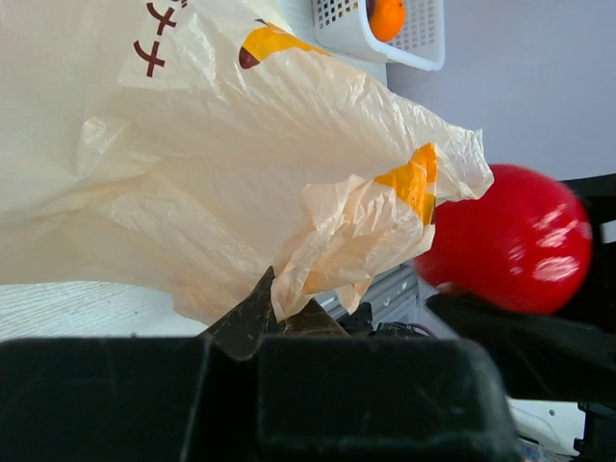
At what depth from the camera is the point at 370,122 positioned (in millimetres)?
139

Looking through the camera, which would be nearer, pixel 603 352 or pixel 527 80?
pixel 603 352

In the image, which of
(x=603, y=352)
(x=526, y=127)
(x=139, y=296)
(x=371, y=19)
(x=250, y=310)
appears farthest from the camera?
(x=526, y=127)

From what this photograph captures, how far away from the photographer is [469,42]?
2.113 feet

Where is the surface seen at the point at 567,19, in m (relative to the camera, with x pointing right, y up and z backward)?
(0.399, 0.322, -0.560)

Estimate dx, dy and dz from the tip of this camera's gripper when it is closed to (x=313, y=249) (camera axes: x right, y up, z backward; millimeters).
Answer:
(9, 12, 40)

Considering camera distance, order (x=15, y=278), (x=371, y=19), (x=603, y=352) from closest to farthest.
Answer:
(x=603, y=352) → (x=15, y=278) → (x=371, y=19)

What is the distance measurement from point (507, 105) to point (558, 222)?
570mm

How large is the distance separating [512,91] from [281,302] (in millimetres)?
679

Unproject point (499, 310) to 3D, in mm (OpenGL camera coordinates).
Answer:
(93, -36, -177)

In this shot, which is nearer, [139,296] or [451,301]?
[451,301]

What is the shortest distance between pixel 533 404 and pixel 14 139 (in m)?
0.84

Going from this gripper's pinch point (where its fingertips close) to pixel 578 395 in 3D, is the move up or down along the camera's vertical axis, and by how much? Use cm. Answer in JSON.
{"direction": "down", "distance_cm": 5.5}

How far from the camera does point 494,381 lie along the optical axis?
0.03 meters

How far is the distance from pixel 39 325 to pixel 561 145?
0.73m

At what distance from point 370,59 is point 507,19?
228mm

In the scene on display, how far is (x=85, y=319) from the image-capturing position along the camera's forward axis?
1.069 feet

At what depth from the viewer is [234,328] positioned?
0.284 ft

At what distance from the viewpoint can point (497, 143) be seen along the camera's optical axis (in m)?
0.65

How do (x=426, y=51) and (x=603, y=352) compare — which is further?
(x=426, y=51)

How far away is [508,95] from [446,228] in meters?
0.57

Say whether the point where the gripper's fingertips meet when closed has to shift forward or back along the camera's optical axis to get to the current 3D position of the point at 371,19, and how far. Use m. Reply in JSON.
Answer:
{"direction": "forward", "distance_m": 0.408}

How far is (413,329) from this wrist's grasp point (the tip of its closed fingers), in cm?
70.0

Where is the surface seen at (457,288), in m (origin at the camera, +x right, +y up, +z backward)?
(0.077, -0.026, -0.184)

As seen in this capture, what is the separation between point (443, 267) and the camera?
0.18 m

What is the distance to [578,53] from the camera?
1.835ft

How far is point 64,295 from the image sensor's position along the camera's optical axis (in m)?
0.31
